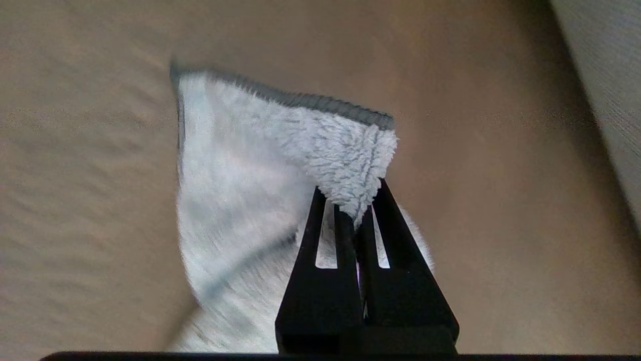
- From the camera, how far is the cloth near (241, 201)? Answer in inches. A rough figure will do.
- Depth: 7 in.
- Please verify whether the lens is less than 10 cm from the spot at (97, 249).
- no
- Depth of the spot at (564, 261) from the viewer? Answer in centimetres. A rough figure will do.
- Maybe 27 cm.
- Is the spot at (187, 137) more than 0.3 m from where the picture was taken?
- no
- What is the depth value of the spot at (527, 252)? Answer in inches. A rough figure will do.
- It's about 10 in away.
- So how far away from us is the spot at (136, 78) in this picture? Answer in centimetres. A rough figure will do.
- Depth: 19 cm.
